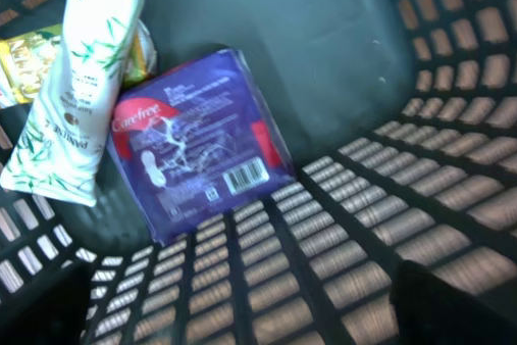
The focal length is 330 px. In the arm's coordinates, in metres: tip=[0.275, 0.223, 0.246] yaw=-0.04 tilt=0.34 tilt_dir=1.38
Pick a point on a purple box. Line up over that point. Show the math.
Purple box: pixel (198, 150)
Where the gripper would land: (224, 180)
Offset right in the picture ≈ -0.020 m
Offset up in the picture ≈ 0.023 m
Picture right, in the arm's axes = (cos(yaw), sin(yaw)) = (cos(-0.04), sin(-0.04)) = (0.999, -0.040)
Picture up, in the arm's axes = (-sin(yaw), cos(yaw)) = (0.040, 0.999)
Move = offset right × picture right + offset up × picture up = -0.020 × (0.999, -0.040) + 0.023 × (0.040, 0.999) = (-0.019, 0.024) m
Target = tip + move = (0.275, 0.223) + (-0.019, 0.024) = (0.256, 0.247) m
Distance to move = √((-0.019)² + 0.024²) = 0.031 m
Already lined up (within 0.02 m)? 0.031 ≥ 0.02, so no
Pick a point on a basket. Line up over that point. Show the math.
Basket: pixel (406, 68)
Where the gripper would land: (224, 180)
Offset right in the picture ≈ 0.167 m
Offset up in the picture ≈ 0.096 m
Picture right, in the arm's axes = (cos(yaw), sin(yaw)) = (cos(-0.04), sin(-0.04)) = (0.999, -0.040)
Picture up, in the arm's axes = (-sin(yaw), cos(yaw)) = (0.040, 0.999)
Move = offset right × picture right + offset up × picture up = 0.167 × (0.999, -0.040) + 0.096 × (0.040, 0.999) = (0.171, 0.089) m
Target = tip + move = (0.275, 0.223) + (0.171, 0.089) = (0.446, 0.312) m
Distance to move = √(0.171² + 0.089²) = 0.193 m
Already lined up (within 0.02 m)? 0.193 ≥ 0.02, so no
